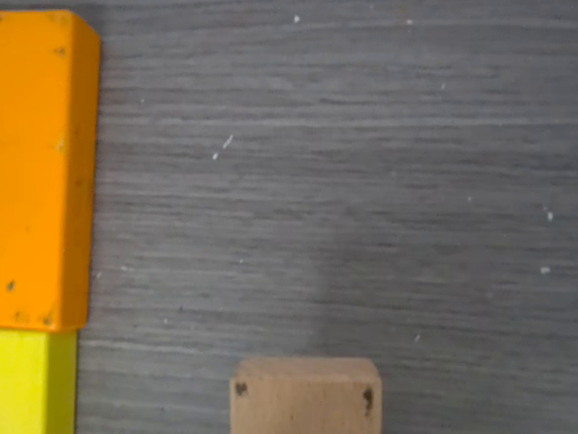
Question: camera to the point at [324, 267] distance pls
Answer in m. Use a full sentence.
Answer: In this image, the depth of the point at [324, 267] is roughly 0.123 m.

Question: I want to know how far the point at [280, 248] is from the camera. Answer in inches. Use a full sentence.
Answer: The point at [280, 248] lies at roughly 5.0 in from the camera.

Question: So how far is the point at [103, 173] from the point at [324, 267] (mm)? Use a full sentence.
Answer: A straight line from the point at [103, 173] to the point at [324, 267] would be 76 mm long.

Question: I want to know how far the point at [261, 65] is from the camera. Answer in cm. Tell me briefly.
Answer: The point at [261, 65] sits 13.5 cm from the camera.

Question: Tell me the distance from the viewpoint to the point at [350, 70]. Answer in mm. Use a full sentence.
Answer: The z-distance from the camera to the point at [350, 70] is 130 mm.

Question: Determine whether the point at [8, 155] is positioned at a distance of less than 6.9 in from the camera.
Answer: Yes

